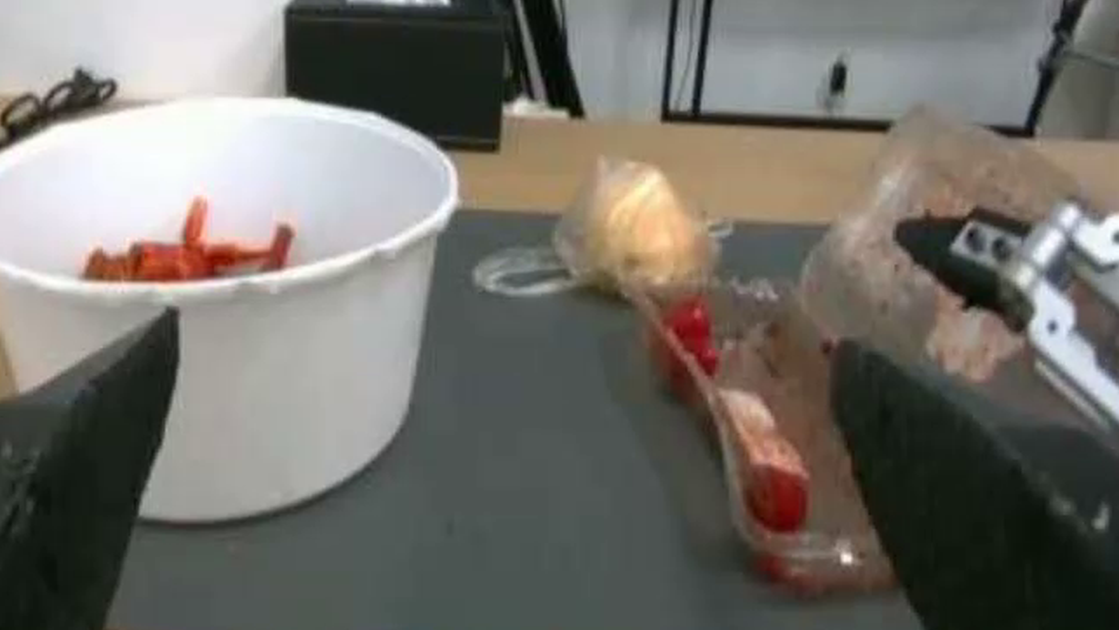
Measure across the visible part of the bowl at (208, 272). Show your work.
Physical size ≈ 21.9 cm
Edge pixels: (195, 100), (227, 518)
Size in the image = √((227 − 195)² + (518 − 100)²) = 419 px
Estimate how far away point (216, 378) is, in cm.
32.8
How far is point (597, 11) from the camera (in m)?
3.02
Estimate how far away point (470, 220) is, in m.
0.63
